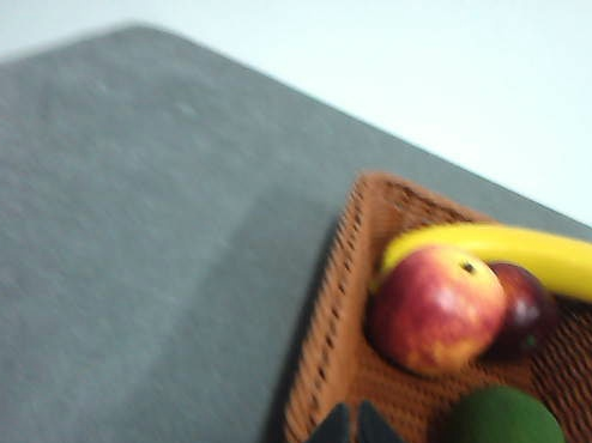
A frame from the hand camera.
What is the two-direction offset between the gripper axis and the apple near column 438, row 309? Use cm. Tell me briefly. Shift 4.3 centimetres right and 3.8 centimetres down.
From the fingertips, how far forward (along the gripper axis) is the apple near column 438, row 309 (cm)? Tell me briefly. About 15.5 centimetres, forward only.
